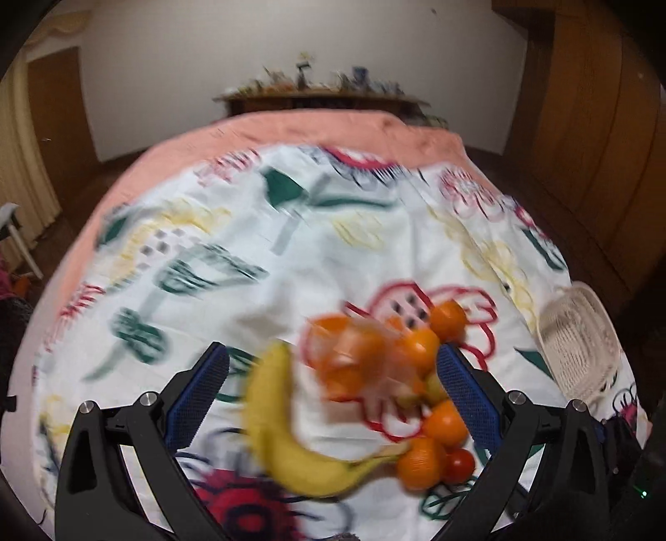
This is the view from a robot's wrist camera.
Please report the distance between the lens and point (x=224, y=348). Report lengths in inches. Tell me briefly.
I'd say 4.0 inches.
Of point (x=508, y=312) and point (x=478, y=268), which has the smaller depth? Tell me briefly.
Point (x=508, y=312) is closest.
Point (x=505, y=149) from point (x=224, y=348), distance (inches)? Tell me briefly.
The distance is about 147.6 inches.
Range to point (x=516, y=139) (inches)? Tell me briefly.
Roughly 88.1 inches from the viewpoint.
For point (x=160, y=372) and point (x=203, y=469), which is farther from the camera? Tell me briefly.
Point (x=160, y=372) lies farther out.
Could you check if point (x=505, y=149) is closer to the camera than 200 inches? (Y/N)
Y
